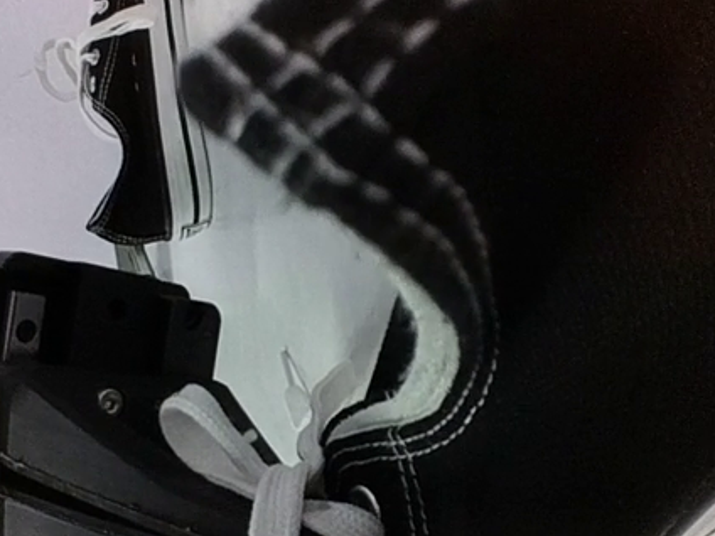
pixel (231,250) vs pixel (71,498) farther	Pixel (231,250).
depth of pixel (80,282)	14.0 cm.
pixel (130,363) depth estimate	15.1 cm.
